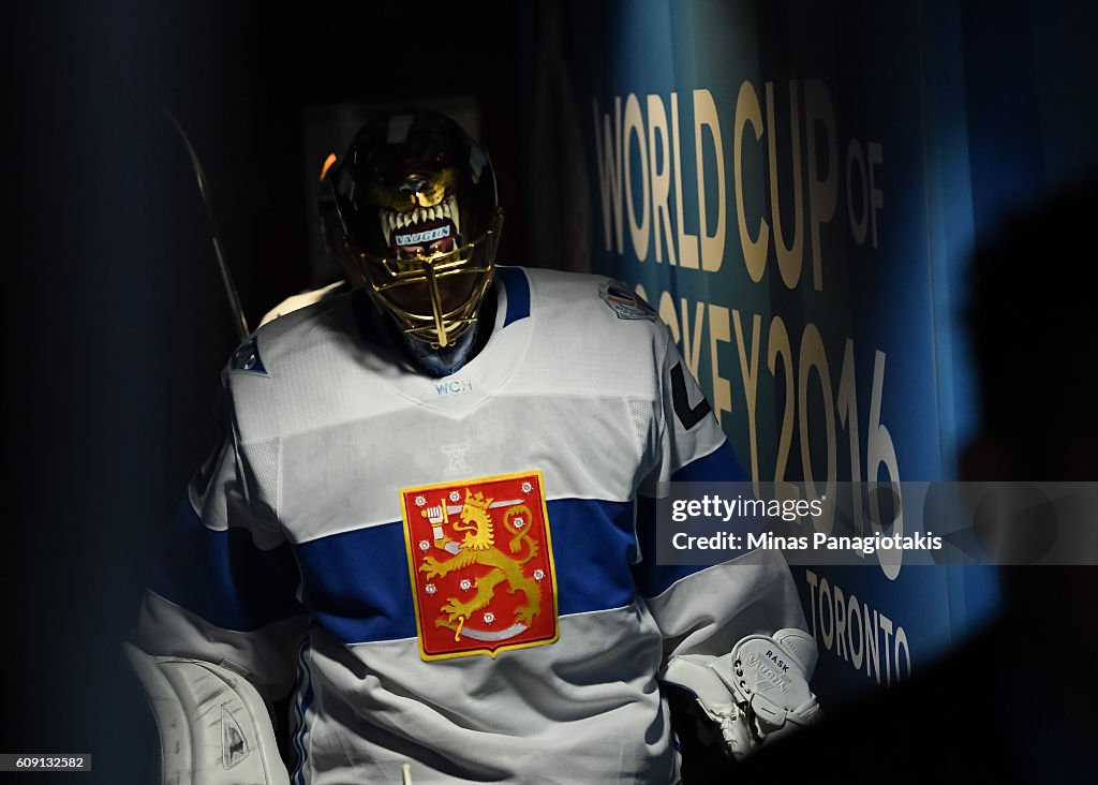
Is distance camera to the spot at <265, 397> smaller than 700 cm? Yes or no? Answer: Yes
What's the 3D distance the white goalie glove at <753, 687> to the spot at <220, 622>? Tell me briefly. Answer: I'd say 79 cm.
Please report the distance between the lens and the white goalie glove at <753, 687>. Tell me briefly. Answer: Its depth is about 293 cm.
